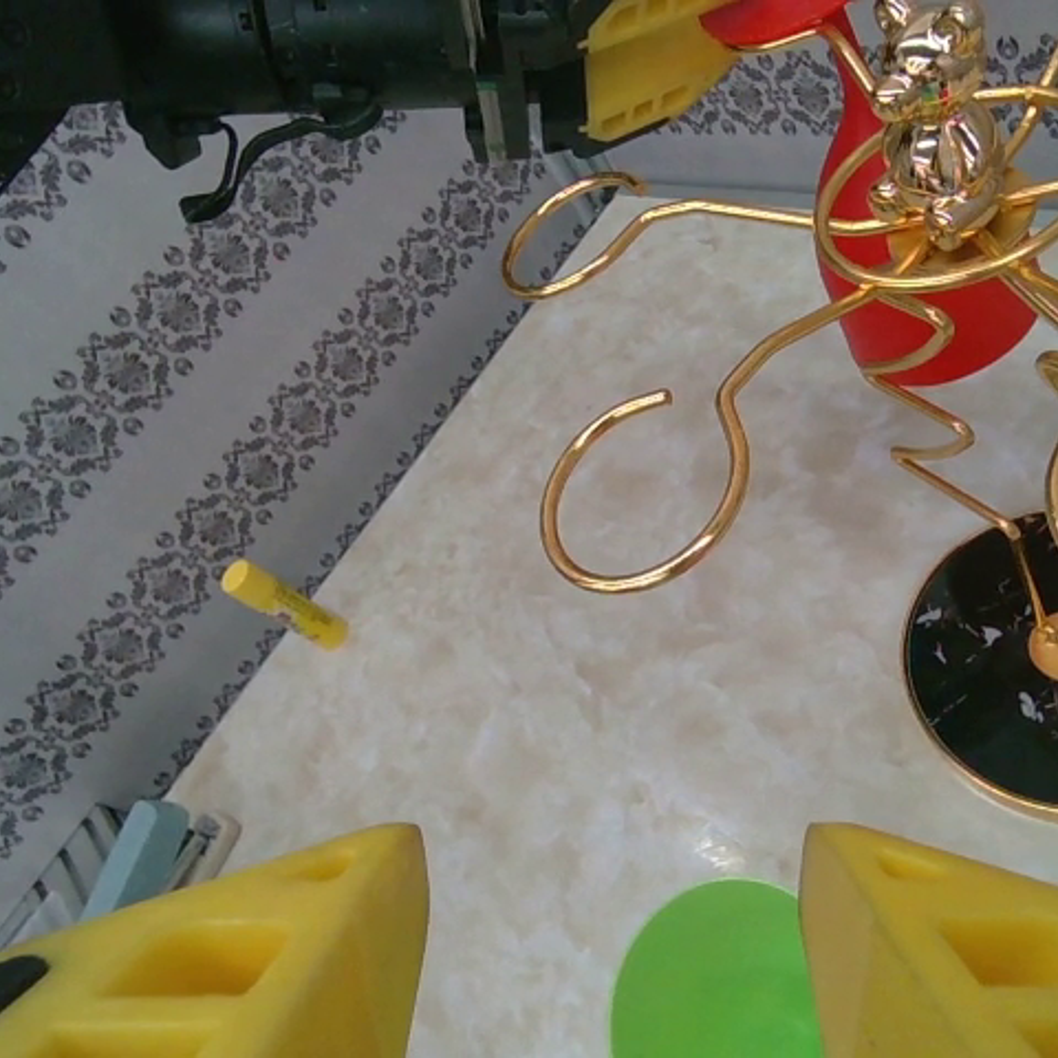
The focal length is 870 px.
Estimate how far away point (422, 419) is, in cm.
83.5
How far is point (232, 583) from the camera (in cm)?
61.2
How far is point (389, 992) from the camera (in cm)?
7.9
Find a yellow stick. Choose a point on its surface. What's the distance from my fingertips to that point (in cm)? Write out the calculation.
Where the fingertips would meet: pixel (614, 866), depth ≈ 9.3 cm
Yellow stick: pixel (283, 605), depth ≈ 63.6 cm
Forward = object depth − fingertip depth = 63.6 − 9.3 = 54.3 cm
Right of the fingertips ≈ -24.0 cm
Down from the fingertips ≈ 1.4 cm
Distance = √(forward² + right² + down²) = √(54.3² + (-24.0)² + 1.4²) = 59.4 cm
